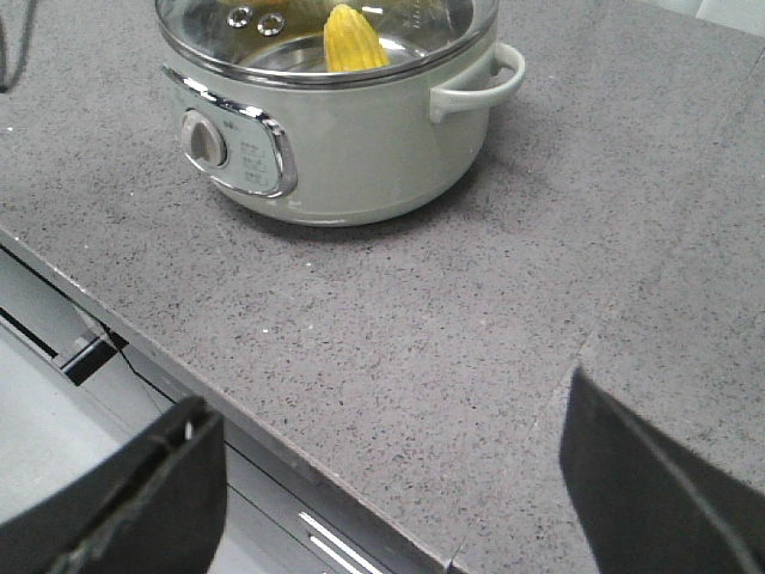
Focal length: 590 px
Moving straight along its axis, the tool tip reaches the level of the corn near (x=352, y=41) after 385 millimeters.
The planar move that aligns the end effector with the corn near (x=352, y=41) is 26 millimeters to the left and 78 millimeters up.
The Euclidean distance from the gripper fingertips to the pot handle near (x=447, y=98) is 282 millimeters.
